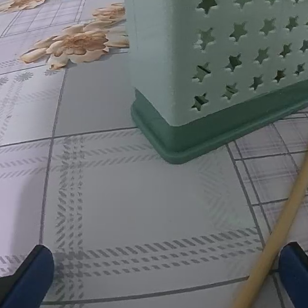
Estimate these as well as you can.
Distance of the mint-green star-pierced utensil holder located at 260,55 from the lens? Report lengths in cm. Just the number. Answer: 13
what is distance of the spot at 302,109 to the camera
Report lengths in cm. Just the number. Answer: 18
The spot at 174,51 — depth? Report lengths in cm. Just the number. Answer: 11
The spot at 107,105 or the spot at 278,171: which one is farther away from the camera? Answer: spot at 107,105
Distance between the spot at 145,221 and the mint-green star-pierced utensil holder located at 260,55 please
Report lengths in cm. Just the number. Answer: 10
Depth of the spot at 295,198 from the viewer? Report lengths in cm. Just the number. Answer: 13
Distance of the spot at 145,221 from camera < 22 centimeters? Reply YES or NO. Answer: YES
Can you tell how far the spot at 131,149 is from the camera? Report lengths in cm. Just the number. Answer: 16
